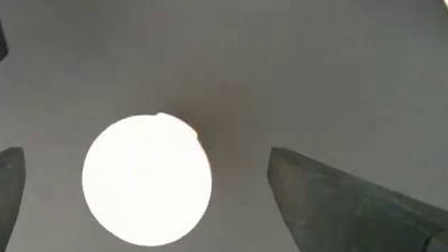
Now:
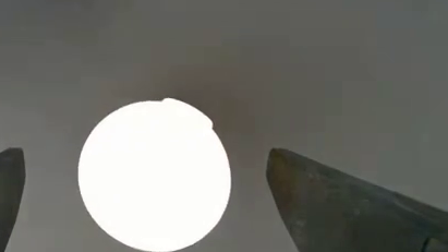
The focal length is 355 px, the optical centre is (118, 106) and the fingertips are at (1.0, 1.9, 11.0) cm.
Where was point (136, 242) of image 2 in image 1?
[131, 237]
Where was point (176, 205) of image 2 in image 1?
[160, 199]
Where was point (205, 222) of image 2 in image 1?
[190, 216]
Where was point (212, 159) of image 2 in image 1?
[194, 164]
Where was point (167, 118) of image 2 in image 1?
[159, 130]
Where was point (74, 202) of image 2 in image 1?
[77, 202]
